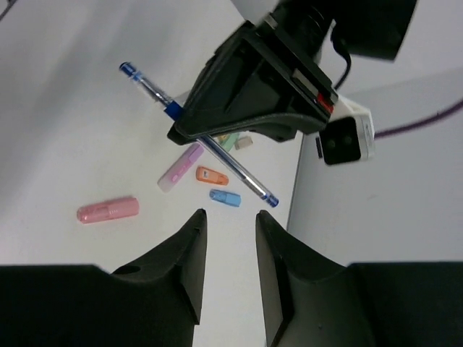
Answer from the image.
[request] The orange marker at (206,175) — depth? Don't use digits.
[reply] Twenty-one inches
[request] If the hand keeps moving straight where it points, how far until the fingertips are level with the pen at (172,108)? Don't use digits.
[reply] Three inches
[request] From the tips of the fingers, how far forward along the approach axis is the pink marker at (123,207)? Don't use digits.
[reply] Six inches
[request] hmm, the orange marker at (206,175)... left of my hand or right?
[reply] Left
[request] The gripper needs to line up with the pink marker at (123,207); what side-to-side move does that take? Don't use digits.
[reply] Left: six inches
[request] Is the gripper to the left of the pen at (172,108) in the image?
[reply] No
